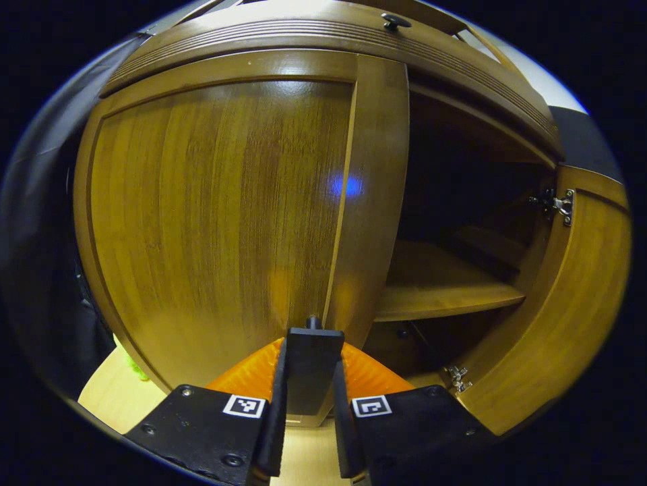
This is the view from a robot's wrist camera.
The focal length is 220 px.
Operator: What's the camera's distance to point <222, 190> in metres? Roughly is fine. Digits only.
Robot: 0.11
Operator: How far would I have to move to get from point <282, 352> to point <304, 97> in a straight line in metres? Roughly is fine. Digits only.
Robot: 0.17
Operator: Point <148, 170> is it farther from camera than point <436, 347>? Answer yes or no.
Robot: No
